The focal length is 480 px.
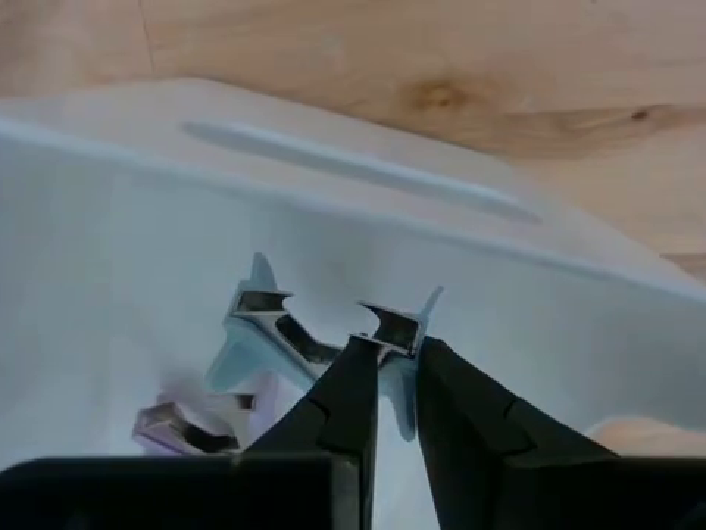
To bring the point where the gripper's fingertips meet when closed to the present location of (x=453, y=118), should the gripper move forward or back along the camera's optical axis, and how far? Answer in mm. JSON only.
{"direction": "forward", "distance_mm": 20}

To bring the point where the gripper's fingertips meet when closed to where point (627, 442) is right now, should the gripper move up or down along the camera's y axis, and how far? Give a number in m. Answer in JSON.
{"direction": "down", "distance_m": 0.052}

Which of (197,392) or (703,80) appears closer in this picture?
(703,80)

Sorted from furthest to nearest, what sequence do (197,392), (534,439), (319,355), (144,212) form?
(197,392)
(144,212)
(319,355)
(534,439)

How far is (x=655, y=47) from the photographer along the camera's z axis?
12.0cm

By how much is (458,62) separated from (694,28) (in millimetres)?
58

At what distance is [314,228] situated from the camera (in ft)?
0.476

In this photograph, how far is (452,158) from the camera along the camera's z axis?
0.435ft

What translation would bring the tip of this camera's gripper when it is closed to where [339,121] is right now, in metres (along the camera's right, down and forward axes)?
(-0.013, -0.059, 0.020)

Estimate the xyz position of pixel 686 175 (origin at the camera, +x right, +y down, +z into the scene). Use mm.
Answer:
(96, -26, 137)

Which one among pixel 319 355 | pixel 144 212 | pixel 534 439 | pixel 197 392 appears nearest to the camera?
pixel 534 439

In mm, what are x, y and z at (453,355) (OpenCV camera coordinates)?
(20, 18, 95)

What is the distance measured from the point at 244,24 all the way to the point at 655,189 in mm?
123

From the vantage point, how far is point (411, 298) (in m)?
0.153

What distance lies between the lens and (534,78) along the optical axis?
12.4 centimetres

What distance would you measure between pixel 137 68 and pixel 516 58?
0.099 meters

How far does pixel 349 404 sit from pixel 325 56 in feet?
0.295

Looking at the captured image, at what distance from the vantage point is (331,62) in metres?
0.123

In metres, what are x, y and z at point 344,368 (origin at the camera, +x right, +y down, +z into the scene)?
(-0.001, 0.019, 0.088)

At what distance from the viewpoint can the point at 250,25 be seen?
119 millimetres

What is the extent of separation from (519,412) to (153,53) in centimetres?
12.0

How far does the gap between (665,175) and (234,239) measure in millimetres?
128

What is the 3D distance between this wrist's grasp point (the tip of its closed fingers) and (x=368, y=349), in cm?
1.3

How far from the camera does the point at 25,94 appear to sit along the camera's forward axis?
128 millimetres

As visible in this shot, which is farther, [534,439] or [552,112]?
[552,112]

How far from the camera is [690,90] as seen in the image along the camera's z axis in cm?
12.5

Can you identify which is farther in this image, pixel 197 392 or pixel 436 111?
pixel 197 392
